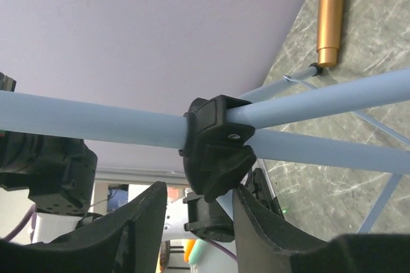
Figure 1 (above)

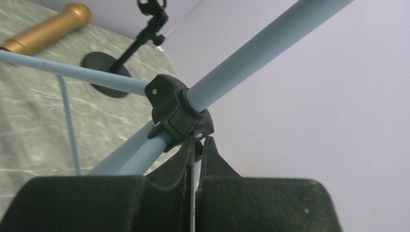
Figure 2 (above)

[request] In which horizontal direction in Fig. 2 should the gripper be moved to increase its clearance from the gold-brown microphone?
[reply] Right.
